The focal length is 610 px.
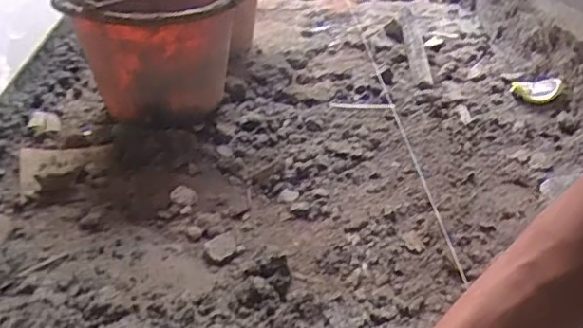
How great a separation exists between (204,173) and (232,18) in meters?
0.253

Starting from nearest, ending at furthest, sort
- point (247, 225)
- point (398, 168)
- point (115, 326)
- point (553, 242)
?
point (553, 242) → point (115, 326) → point (247, 225) → point (398, 168)

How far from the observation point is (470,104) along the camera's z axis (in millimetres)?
1117

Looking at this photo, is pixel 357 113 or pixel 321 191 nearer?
pixel 321 191

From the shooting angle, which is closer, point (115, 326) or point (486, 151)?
point (115, 326)

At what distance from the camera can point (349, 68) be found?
4.218 ft

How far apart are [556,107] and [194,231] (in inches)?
27.34

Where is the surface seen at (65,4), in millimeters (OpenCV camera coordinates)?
(-336, -237, 898)

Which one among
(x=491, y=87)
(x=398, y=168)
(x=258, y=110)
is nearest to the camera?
(x=398, y=168)

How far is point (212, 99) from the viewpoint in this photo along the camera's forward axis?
1.064m

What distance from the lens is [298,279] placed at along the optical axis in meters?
0.671

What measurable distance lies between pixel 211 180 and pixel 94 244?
18.9 centimetres

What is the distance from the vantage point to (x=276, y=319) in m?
0.600

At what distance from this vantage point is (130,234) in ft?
2.435

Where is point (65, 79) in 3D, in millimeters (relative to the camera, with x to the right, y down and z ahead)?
(-424, -159, 1135)

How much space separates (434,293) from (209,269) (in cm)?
25.5

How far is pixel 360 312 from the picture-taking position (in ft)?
2.012

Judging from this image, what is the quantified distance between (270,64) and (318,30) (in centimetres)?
32.2

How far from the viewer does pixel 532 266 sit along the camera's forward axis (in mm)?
377

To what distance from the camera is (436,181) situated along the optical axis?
860 millimetres

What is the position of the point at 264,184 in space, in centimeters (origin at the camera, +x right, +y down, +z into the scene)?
(-3.8, 2.9, 85.9)

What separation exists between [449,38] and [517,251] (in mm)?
1179

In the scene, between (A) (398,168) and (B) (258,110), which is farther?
(B) (258,110)
